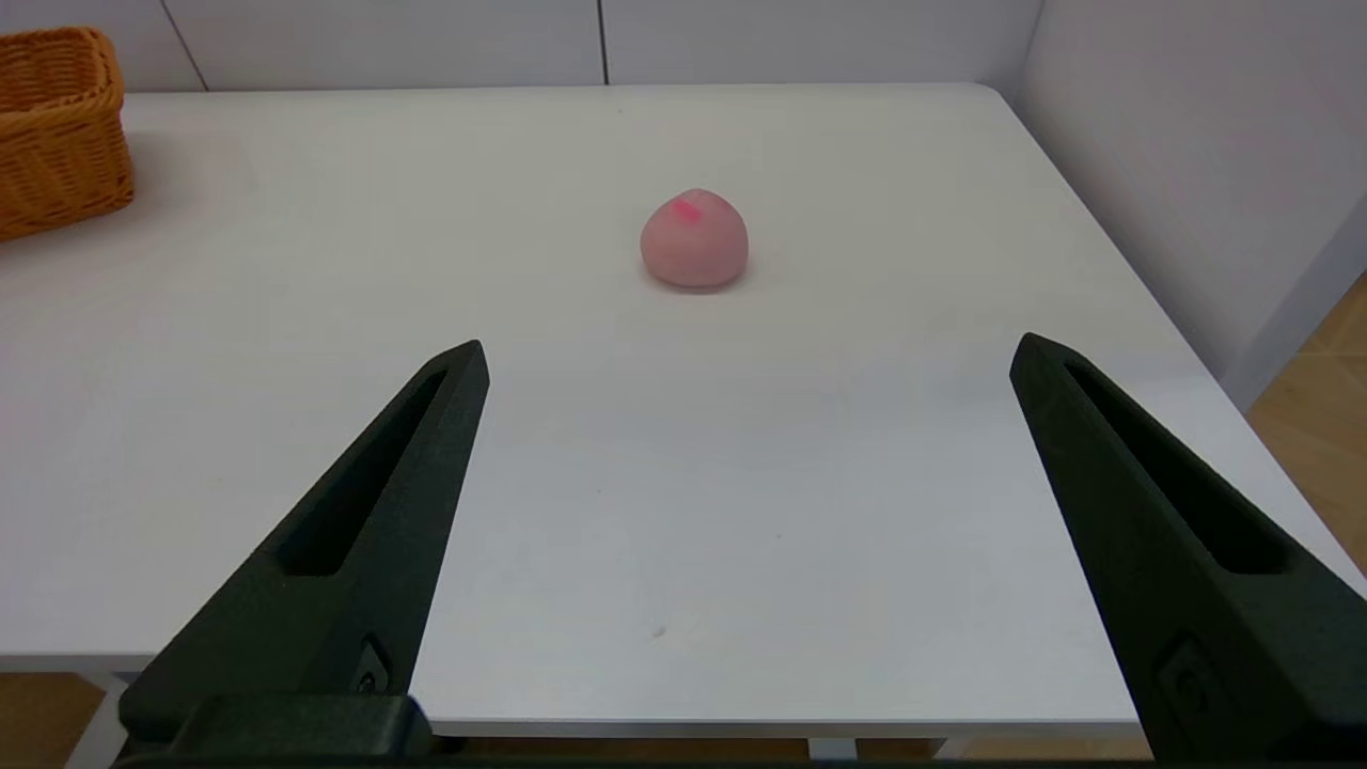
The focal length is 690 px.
The vector from the basket at 59,129 to the peach at 693,239 has a length of 44.0 cm.
The peach at 693,239 measures 6.5 cm across.
Measured from the camera, the basket at 59,129 is 46.3 cm away.
